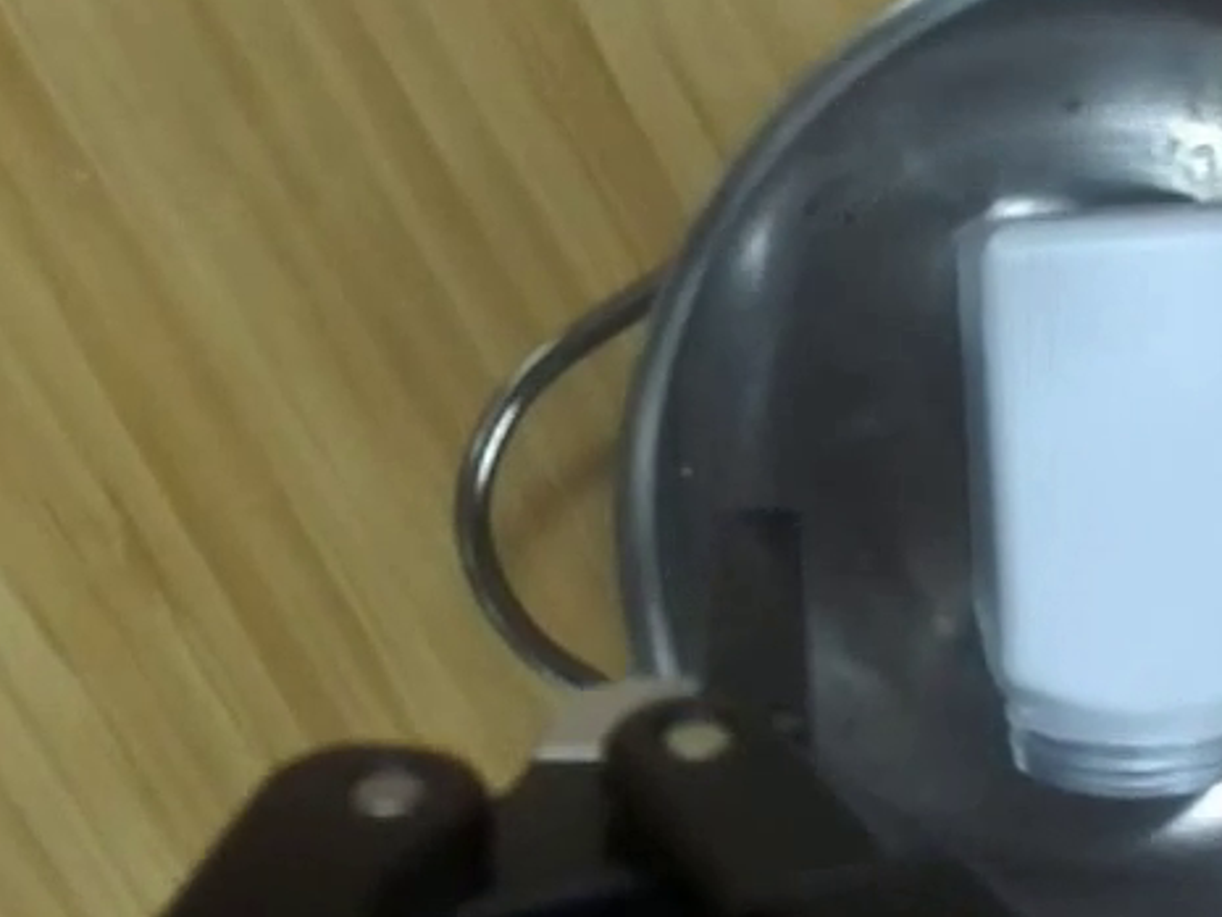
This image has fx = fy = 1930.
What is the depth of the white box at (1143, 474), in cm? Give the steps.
Real size ~ 6.5 cm
Endpoints: (1124, 208), (1167, 798)
Size in pixels = sqrt((1167 - 1124)**2 + (798 - 208)**2) = 592 px
Distance = focal length * real size / size in pixels = 1930 * 6.5 / 592 = 21.2 cm
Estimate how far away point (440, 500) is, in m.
0.249
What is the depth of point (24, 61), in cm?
24.0
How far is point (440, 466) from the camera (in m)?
0.249
